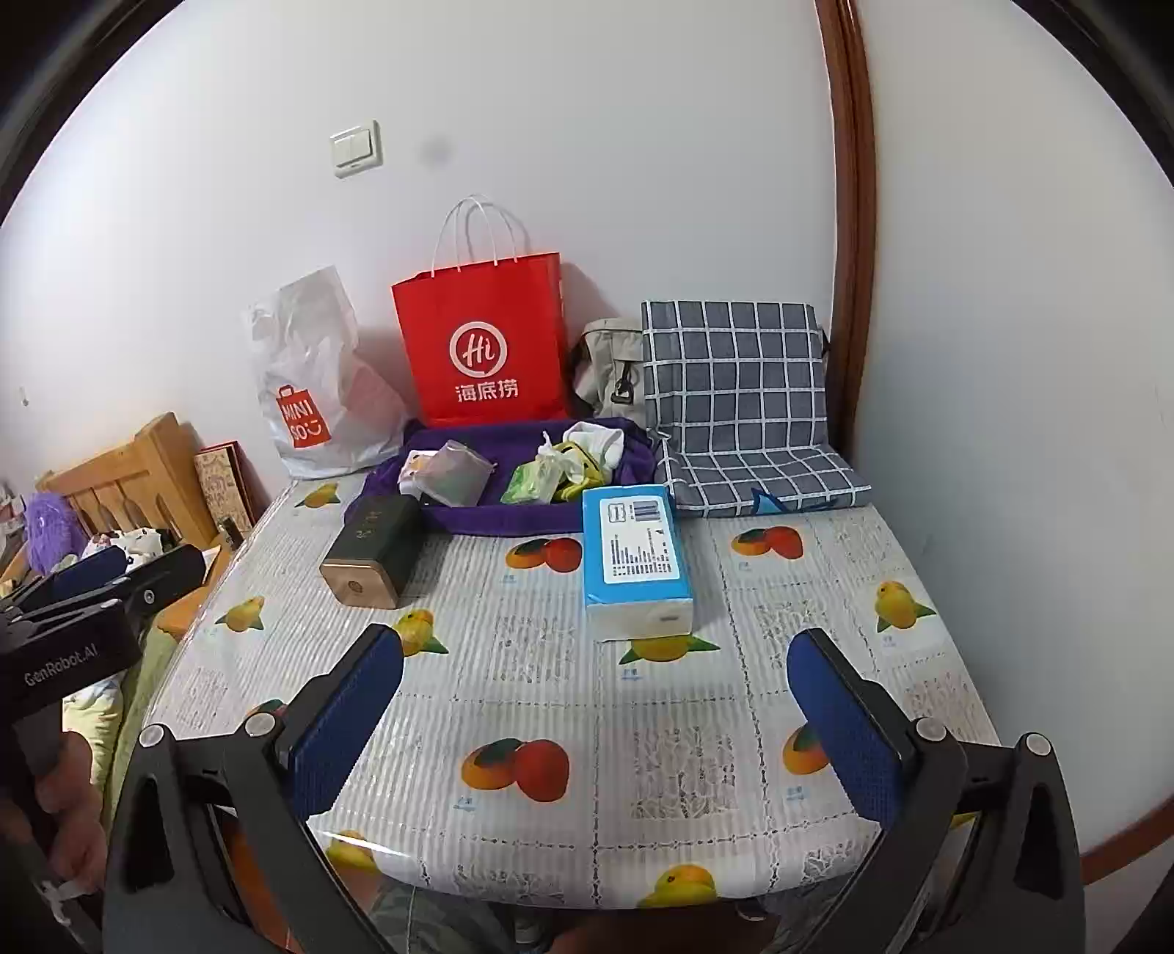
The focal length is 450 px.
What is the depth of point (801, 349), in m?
0.571
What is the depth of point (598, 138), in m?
0.522
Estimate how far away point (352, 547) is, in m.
0.418
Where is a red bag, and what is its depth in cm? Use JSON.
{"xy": [483, 329], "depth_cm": 58.3}
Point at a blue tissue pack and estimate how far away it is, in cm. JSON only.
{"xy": [637, 594], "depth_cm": 36.0}
